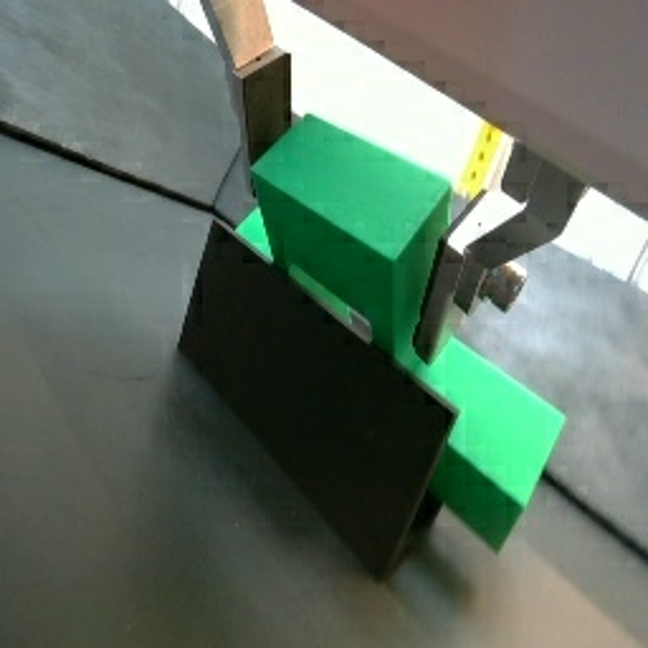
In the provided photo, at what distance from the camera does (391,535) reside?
126 mm

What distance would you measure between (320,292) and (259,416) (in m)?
0.044

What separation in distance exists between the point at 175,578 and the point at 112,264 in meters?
0.172

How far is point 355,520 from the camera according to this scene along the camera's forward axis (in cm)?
13.3

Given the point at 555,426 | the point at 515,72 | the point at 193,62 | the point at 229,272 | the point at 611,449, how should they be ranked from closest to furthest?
the point at 515,72, the point at 555,426, the point at 229,272, the point at 611,449, the point at 193,62

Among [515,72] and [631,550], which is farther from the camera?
[631,550]

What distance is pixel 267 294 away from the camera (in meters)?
0.157

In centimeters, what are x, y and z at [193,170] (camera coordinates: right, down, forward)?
(-15.3, -14.6, 49.2)

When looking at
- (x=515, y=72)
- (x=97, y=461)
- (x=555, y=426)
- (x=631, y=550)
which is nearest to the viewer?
(x=515, y=72)

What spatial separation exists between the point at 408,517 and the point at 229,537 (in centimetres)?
5.5

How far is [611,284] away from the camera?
1.239ft

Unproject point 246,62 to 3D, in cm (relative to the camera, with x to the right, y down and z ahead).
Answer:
(-3.2, -9.0, 17.8)

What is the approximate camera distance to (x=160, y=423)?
0.445 ft

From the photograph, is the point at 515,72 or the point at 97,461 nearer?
the point at 515,72

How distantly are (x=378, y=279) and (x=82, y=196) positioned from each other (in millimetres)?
281

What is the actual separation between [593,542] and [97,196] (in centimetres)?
40.4

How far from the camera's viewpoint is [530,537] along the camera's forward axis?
208 millimetres

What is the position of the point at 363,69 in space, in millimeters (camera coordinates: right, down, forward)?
(73, -301, 616)

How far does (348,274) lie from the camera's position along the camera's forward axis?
0.124 metres

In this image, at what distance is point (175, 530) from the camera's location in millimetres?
105

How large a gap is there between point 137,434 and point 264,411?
47mm

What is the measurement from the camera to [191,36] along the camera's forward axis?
52.0 cm

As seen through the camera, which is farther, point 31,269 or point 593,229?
point 593,229
